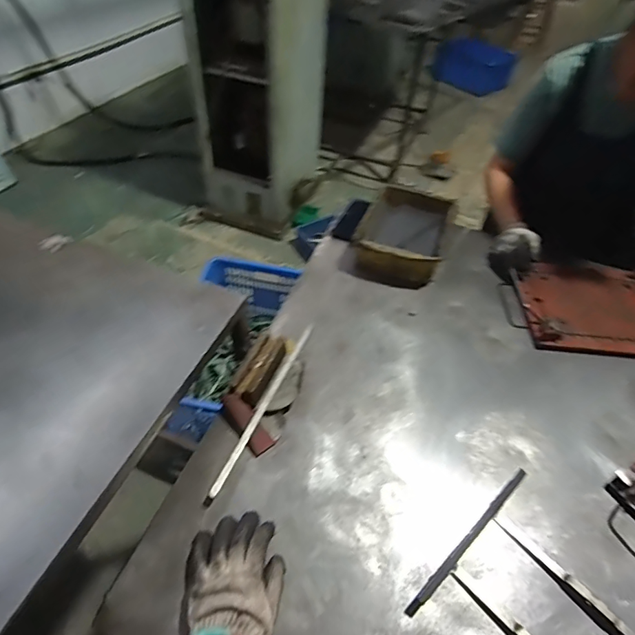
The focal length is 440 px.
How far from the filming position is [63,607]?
3.676 ft

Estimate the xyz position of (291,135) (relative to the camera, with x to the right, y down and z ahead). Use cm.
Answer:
(-11.0, -77.4, 187.8)

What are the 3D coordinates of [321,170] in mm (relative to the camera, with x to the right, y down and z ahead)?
(24, -786, 2360)

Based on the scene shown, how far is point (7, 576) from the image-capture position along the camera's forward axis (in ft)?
1.391

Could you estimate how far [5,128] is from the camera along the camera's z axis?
2286 mm

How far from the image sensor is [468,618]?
1.773ft

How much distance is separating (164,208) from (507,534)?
2.051 metres

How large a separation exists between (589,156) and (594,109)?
0.328 feet

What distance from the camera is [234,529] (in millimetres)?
576

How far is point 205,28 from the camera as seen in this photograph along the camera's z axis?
5.205 feet

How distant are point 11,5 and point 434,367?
8.735ft

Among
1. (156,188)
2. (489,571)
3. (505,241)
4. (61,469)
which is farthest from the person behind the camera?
(156,188)

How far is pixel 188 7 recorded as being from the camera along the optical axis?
155.8cm

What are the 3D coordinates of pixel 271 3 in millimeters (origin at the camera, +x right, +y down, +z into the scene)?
(-153, -1052, 1478)

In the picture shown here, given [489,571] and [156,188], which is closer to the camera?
[489,571]

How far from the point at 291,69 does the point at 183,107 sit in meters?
1.123

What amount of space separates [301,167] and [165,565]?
1.789m

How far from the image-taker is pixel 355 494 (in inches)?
24.57

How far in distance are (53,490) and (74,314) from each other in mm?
256

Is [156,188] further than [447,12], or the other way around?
[156,188]

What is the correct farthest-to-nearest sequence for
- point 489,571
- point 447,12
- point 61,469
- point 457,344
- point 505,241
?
point 447,12 → point 505,241 → point 457,344 → point 489,571 → point 61,469

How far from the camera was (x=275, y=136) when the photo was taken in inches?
71.80
